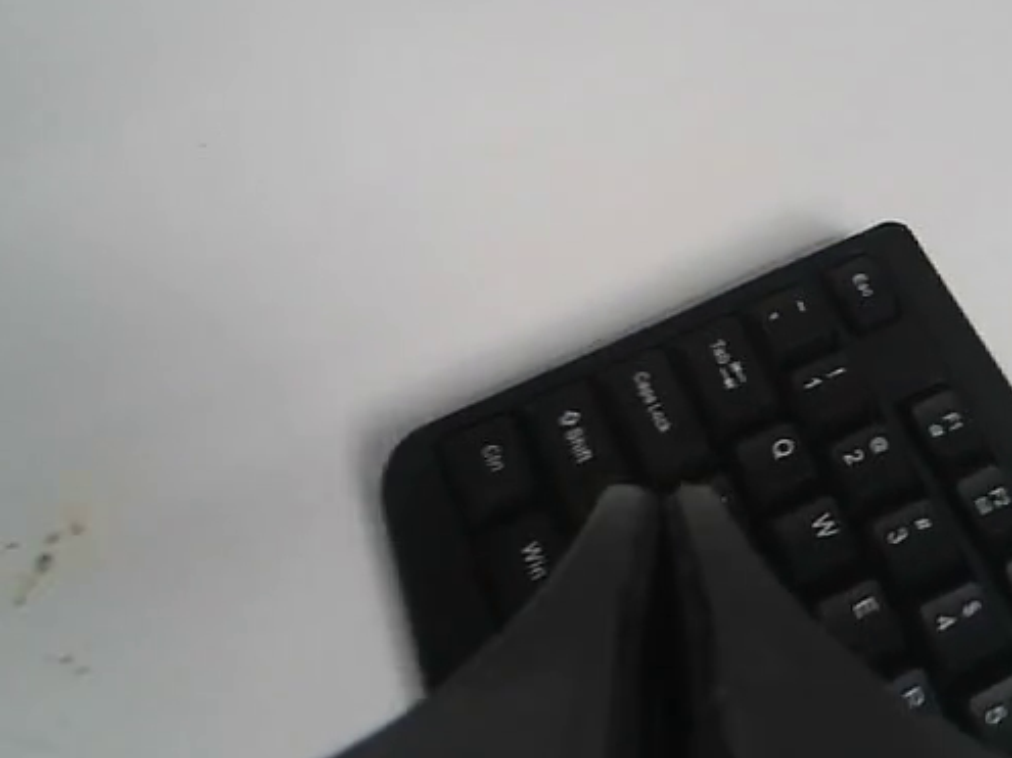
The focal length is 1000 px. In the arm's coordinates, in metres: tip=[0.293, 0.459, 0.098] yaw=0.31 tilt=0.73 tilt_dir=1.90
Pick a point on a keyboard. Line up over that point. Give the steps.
Keyboard: at (914, 493)
Going straight down, the gripper lands at: (648, 666)
Offset right in the image: about 0.057 m
Offset up in the image: about 0.035 m
Image right, in the arm's axes = (cos(yaw), sin(yaw)) = (cos(0.31), sin(0.31)) = (0.952, 0.305)
Image up, in the arm's axes = (-sin(yaw), cos(yaw)) = (-0.305, 0.952)
Move = offset right * image right + offset up * image up = 0.057 * (0.952, 0.305) + 0.035 * (-0.305, 0.952) = (0.044, 0.051) m
New position = tip + move = (0.293, 0.459) + (0.044, 0.051) = (0.337, 0.510) m
Distance to move = sqrt(0.044^2 + 0.051^2) = 0.067 m
Already lined up (within 0.02 m)? 0.067 >= 0.02, so no
